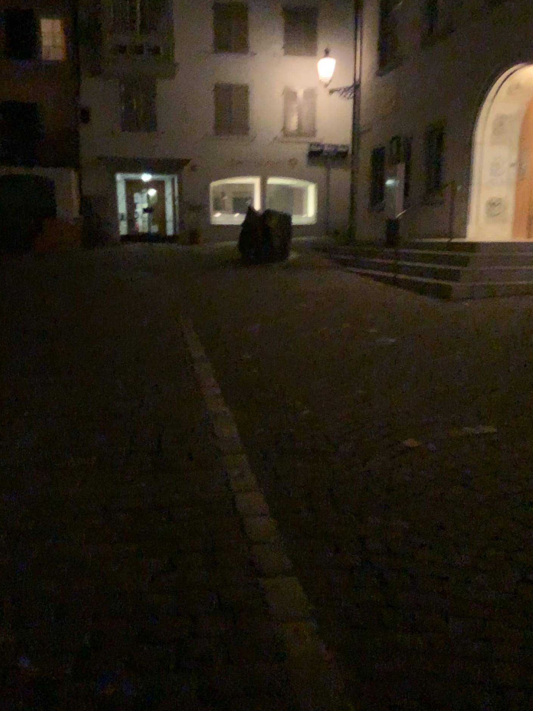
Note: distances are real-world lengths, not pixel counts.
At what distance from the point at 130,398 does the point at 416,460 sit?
1.88 m

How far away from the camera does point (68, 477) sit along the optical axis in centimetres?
285

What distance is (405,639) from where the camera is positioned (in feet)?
6.12

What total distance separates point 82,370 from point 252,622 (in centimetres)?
300

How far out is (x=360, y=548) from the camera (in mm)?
2371

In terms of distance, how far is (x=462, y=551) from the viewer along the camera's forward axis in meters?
2.35

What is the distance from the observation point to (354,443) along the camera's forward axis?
3.37 m

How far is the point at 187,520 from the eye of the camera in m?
2.53

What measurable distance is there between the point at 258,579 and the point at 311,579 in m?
0.19

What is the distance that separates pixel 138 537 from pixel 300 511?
70 centimetres

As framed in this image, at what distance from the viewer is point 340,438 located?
3443 mm

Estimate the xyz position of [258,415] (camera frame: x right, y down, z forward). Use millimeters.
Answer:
(-53, 374, 3794)

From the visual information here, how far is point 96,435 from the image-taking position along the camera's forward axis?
11.0 ft

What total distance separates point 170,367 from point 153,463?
1726 mm

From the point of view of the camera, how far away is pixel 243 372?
4.63 metres

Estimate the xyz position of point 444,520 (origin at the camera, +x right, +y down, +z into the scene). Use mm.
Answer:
(754, 696, 2575)

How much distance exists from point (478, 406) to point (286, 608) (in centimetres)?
234

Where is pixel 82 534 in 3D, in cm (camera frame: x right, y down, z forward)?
(-71, 69, 235)
